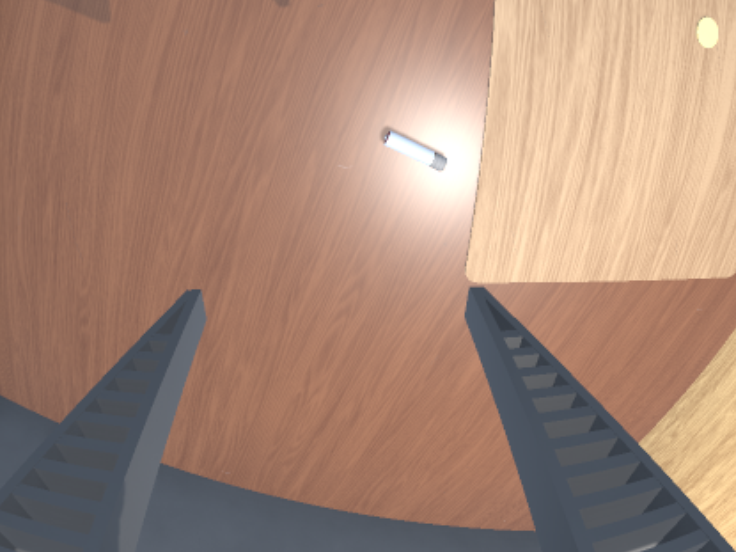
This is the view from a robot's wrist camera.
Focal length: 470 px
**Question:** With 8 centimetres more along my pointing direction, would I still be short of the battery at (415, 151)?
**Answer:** Yes

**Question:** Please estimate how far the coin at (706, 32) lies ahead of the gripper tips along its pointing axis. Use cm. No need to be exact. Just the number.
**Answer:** 18

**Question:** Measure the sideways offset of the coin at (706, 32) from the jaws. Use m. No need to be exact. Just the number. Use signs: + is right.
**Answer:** 0.29

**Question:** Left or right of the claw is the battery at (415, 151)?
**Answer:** right

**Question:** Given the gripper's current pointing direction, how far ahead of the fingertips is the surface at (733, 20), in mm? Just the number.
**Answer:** 182

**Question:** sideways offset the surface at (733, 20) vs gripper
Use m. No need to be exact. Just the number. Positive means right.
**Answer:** 0.32

